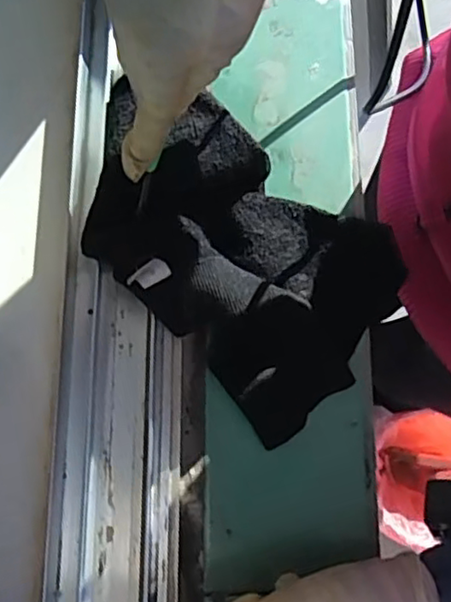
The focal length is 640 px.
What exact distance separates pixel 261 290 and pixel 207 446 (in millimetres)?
100

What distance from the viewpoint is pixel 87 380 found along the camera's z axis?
0.39 metres

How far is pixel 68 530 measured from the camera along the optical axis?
37.0 cm

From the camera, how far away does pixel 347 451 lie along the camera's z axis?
39.7 centimetres

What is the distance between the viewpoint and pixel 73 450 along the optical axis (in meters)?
0.38

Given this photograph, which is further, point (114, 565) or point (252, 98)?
point (252, 98)

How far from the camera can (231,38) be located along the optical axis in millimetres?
304

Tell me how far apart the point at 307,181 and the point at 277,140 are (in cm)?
3.5

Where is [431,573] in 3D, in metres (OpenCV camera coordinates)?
(0.107, 0.139, 0.346)

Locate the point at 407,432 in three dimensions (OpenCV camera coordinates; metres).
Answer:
(0.338, 0.237, 1.209)

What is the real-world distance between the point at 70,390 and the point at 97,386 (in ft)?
0.05

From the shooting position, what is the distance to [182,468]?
384 millimetres

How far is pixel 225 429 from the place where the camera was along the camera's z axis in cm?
39.4

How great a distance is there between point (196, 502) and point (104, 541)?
0.06 meters

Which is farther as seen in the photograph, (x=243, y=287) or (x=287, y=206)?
(x=287, y=206)

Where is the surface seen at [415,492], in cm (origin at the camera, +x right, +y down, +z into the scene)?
(34.8, 34.6, 120.8)

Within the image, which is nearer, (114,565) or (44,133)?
(114,565)

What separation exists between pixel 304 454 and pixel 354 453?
31 millimetres

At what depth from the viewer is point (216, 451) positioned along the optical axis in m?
0.39

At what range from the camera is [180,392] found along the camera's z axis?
391 mm
